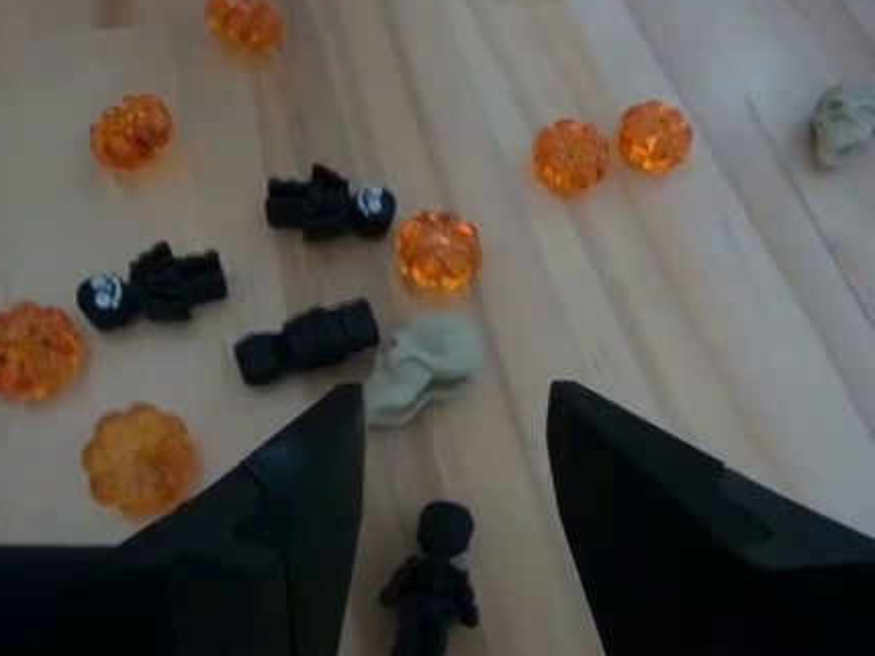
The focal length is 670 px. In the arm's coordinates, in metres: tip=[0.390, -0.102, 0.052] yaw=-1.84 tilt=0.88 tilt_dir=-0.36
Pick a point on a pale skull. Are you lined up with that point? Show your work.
Pale skull: pixel (422, 368)
Going straight down, the gripper lands at: (408, 491)
Error right in the picture ≈ 0.001 m
Error up in the picture ≈ 0.024 m
Picture right, in the arm's axes = (cos(yaw), sin(yaw)) = (cos(-1.84), sin(-1.84)) = (-0.266, -0.964)
Picture up, in the arm's axes = (-sin(yaw), cos(yaw)) = (0.964, -0.266)
Move = error right · picture right + error up · picture up = 0.001 · (-0.266, -0.964) + 0.024 · (0.964, -0.266) = (0.023, -0.007) m
New position = tip + move = (0.390, -0.102) + (0.023, -0.007) = (0.413, -0.109) m
Length of the move = √(0.023² + (-0.007)²) = 0.024 m
Lined up (within 0.02 m)? 0.024 ≥ 0.02, so no
